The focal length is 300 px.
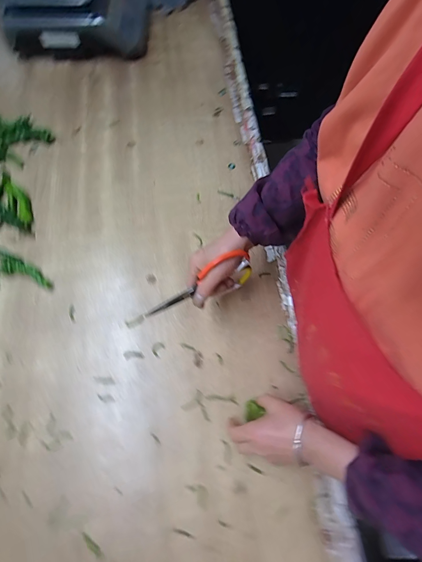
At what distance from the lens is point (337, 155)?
0.290 m

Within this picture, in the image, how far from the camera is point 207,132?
70.0 centimetres

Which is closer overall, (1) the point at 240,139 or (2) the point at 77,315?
(2) the point at 77,315

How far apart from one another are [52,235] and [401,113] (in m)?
0.593

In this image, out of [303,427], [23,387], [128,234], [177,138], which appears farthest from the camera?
[177,138]

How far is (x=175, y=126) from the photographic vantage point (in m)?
0.716

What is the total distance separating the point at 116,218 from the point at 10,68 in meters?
0.560

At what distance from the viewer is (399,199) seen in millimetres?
201

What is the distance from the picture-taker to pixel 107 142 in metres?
0.689

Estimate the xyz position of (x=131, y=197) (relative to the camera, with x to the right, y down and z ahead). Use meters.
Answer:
(-0.171, -0.178, 0.633)

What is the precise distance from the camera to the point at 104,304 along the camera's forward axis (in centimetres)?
54.5

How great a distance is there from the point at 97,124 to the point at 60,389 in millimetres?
613

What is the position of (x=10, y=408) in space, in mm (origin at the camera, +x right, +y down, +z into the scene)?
(-324, 207, 478)

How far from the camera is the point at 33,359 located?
50.7cm

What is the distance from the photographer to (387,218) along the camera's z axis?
21.2 cm

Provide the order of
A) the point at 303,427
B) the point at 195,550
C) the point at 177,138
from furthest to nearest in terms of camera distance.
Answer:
the point at 177,138
the point at 195,550
the point at 303,427

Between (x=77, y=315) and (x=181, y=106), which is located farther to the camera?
(x=181, y=106)

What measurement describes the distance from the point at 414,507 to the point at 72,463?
443 millimetres

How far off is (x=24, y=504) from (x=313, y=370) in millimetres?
453

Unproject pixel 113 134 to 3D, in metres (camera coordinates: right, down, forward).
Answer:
(-0.231, -0.347, 0.700)

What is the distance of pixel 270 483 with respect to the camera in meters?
0.440

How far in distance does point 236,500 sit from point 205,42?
1.077 meters

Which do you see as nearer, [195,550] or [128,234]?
[195,550]
